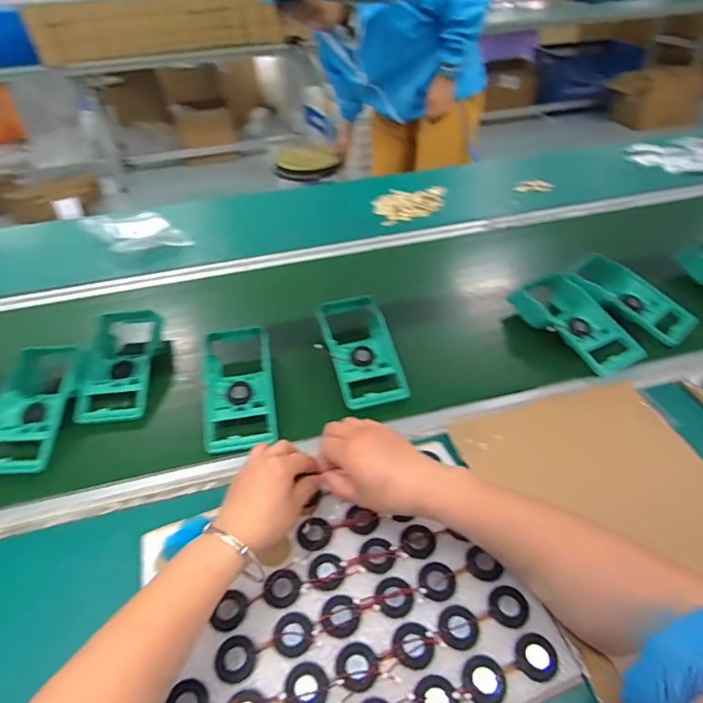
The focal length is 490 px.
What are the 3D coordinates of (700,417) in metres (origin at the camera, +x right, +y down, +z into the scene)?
(0.412, 0.078, 0.585)

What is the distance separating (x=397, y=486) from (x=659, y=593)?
0.209 m

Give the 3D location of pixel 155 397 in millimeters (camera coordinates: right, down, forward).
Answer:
(-288, 67, 720)

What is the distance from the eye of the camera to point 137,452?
0.616 m

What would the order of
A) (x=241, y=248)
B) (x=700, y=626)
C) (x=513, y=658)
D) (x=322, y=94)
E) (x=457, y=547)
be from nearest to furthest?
1. (x=700, y=626)
2. (x=513, y=658)
3. (x=457, y=547)
4. (x=241, y=248)
5. (x=322, y=94)

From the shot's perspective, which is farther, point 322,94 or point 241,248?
point 322,94

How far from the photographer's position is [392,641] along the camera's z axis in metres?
0.405

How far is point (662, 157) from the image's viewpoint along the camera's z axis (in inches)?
51.17

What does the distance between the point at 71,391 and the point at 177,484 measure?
206 mm

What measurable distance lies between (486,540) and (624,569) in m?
0.104

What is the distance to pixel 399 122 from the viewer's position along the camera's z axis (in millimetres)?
1799

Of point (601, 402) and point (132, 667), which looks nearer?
point (132, 667)

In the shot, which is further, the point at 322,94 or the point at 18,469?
the point at 322,94

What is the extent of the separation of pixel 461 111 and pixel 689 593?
5.458 ft

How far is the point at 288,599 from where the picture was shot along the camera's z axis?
1.411 ft

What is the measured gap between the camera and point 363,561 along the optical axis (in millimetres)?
453

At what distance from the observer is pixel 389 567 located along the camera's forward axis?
45.0 centimetres

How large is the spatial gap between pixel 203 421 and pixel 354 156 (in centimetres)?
217.4

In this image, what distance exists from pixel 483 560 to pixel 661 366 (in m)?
0.432

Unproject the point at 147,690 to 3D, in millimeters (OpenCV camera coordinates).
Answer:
(-132, 220, 318)

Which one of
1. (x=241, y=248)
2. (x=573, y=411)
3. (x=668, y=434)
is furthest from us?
(x=241, y=248)

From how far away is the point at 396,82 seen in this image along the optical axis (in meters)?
1.662

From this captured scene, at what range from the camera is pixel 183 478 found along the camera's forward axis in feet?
1.804
